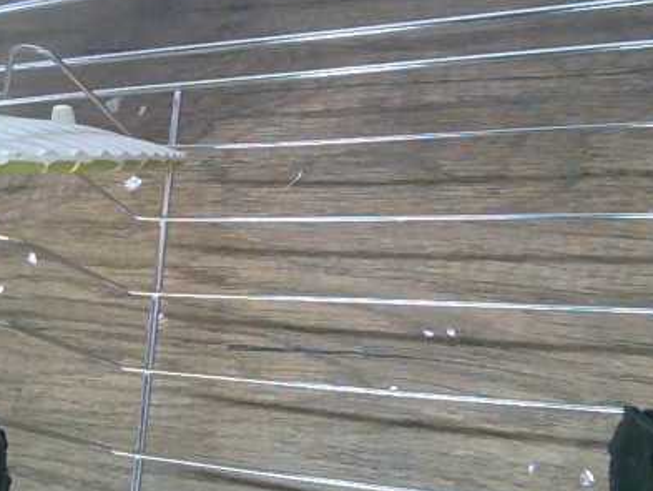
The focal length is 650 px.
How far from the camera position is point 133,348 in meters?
0.283

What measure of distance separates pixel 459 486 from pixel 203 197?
0.156 m

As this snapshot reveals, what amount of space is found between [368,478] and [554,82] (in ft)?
0.541

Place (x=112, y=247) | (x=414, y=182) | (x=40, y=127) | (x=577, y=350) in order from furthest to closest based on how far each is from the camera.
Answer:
(x=112, y=247)
(x=414, y=182)
(x=577, y=350)
(x=40, y=127)

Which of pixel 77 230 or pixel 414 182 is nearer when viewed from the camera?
pixel 414 182

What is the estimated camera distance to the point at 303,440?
254 millimetres

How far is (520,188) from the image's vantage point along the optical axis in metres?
0.246

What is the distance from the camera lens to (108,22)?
32.1cm

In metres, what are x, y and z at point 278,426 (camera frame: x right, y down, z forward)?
(-0.019, 0.071, 0.257)

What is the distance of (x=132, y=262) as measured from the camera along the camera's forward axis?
0.954 feet

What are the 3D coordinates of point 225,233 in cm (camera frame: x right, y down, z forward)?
(-4.4, -0.5, 28.0)

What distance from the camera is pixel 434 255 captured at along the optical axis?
251 mm

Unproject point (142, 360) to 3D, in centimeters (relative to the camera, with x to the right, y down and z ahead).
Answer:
(-8.0, 5.0, 28.0)

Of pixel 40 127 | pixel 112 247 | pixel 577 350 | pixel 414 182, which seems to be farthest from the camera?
pixel 112 247

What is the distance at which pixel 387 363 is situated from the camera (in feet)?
0.818

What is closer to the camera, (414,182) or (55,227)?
(414,182)

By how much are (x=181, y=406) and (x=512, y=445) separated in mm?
131

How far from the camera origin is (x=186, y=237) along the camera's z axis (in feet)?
0.935

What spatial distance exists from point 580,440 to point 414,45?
0.163m

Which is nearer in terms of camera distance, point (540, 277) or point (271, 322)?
point (540, 277)

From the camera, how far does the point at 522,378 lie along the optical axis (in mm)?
234

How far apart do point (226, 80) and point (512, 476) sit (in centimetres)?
20.0

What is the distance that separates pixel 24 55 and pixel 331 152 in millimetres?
187
